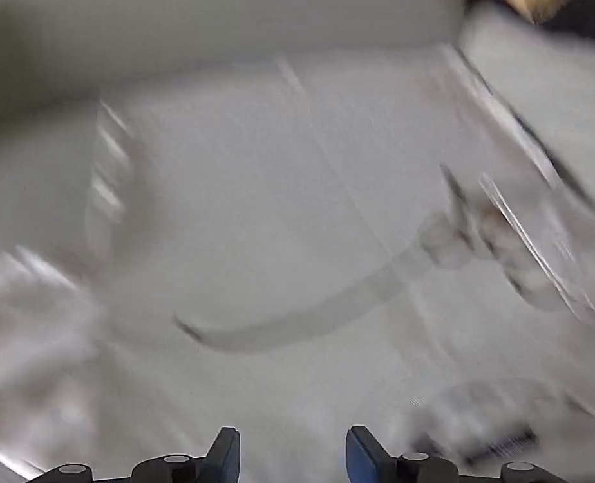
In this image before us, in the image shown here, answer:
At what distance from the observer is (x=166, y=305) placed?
273 mm

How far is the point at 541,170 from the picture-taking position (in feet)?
1.26

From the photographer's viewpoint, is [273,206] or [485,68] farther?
[485,68]

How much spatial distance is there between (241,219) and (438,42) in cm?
43.7

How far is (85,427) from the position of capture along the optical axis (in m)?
0.20

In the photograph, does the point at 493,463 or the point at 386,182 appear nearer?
the point at 493,463

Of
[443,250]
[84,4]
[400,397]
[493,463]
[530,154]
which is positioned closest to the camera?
[493,463]

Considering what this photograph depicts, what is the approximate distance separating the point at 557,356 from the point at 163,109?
463 mm

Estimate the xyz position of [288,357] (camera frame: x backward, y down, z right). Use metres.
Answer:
(-0.233, 0.057, -0.005)

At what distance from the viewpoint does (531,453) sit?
0.569 ft

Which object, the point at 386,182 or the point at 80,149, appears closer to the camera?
the point at 386,182

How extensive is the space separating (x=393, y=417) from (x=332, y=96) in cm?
38.8

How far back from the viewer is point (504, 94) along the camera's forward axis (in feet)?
1.67

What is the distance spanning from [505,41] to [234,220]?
17.63 inches

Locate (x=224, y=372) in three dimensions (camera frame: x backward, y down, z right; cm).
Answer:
(-22.8, 6.4, -3.6)

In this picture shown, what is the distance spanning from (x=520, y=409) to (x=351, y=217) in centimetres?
18.1

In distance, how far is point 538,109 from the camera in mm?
462

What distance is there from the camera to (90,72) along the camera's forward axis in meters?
0.57

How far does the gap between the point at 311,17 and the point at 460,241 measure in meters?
0.41

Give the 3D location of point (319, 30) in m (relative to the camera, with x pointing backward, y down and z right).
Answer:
(-0.589, -0.280, 0.028)

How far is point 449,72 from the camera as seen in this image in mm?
564

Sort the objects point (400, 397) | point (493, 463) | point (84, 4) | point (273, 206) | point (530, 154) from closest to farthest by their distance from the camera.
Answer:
point (493, 463), point (400, 397), point (273, 206), point (530, 154), point (84, 4)

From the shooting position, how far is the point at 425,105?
48.8 cm
